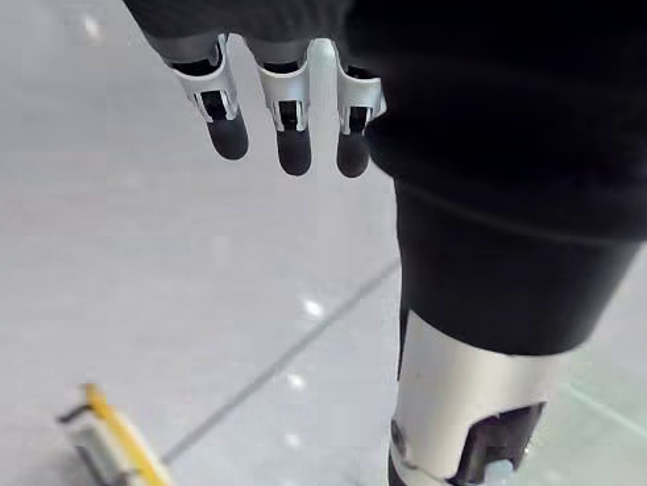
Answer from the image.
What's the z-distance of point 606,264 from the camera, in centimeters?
5.6 centimeters

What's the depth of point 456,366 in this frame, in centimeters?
7.6 centimeters

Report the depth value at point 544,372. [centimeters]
7.0 centimeters

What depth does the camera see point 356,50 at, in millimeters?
67 millimeters

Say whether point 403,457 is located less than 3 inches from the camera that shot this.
no

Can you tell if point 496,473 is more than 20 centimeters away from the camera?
no

